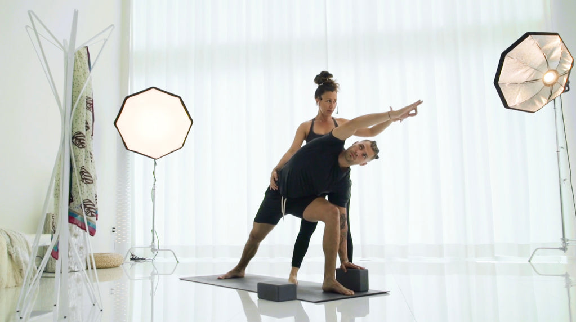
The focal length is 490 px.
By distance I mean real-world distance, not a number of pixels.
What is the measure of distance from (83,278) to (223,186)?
2.91 metres

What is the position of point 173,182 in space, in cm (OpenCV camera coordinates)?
(-112, 21, 484)

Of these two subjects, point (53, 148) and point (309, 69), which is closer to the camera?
point (53, 148)

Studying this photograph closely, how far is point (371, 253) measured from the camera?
4.38 m

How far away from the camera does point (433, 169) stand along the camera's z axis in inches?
173

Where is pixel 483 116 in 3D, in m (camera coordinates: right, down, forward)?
(1.73, -0.39, 4.37)

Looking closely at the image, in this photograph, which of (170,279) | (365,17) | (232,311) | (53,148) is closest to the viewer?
(232,311)

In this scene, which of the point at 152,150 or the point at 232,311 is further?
the point at 152,150

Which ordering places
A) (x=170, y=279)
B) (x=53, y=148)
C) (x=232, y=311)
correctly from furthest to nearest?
(x=53, y=148)
(x=170, y=279)
(x=232, y=311)

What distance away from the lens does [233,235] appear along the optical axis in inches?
183

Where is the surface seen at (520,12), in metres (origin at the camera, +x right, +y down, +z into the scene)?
(2.09, -1.34, 4.46)

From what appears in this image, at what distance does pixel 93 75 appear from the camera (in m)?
4.48

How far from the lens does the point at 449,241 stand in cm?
433

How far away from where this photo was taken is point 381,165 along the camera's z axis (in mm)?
4460

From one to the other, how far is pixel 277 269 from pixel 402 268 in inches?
35.6

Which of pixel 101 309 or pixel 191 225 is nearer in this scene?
pixel 101 309

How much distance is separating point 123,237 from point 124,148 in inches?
34.8

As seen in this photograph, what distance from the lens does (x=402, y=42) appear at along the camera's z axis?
460 centimetres

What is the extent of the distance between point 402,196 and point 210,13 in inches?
103

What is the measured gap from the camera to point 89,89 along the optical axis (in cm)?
195

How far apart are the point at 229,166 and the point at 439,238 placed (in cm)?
204

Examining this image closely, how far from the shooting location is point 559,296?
2.02 metres

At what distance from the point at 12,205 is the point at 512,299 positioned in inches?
122
